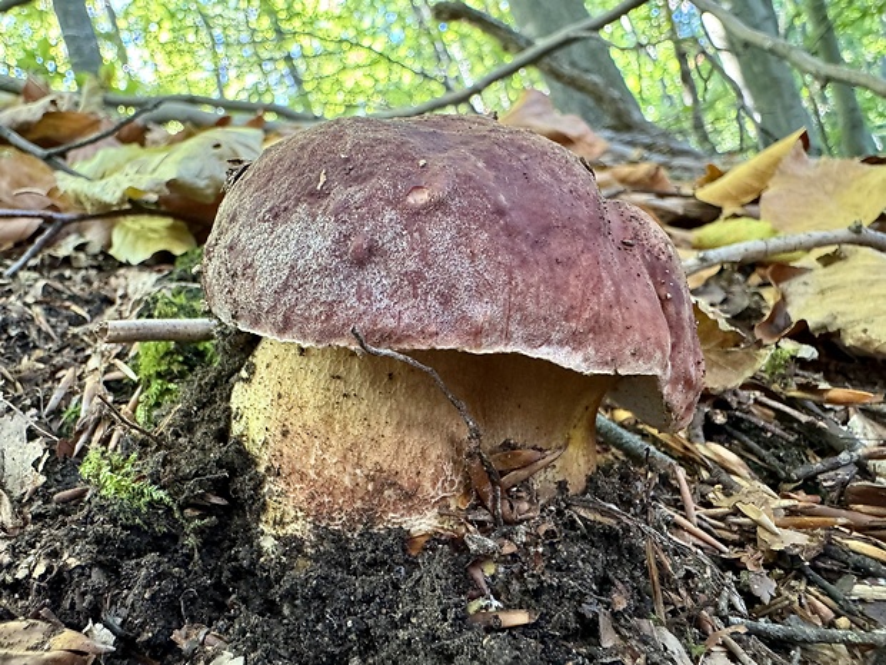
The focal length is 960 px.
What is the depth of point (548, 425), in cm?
24.4
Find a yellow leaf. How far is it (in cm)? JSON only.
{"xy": [162, 169], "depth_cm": 35.6}
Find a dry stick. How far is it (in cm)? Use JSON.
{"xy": [459, 408], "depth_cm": 21.8}
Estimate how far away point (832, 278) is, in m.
0.351
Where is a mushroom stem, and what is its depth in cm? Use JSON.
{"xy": [403, 428], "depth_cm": 23.1}
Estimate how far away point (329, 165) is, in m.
0.220
